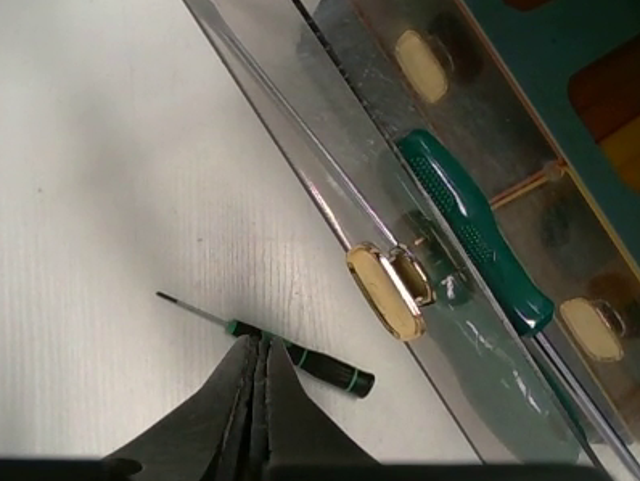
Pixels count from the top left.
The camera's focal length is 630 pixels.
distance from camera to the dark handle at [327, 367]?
Roughly 395 mm
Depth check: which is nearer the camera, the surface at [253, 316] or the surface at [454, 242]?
The surface at [454, 242]
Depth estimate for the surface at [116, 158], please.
Roughly 401 mm
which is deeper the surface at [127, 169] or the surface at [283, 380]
The surface at [127, 169]
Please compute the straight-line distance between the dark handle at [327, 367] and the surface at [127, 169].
Roughly 179 mm
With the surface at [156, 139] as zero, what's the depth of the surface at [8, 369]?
Roughly -66 mm
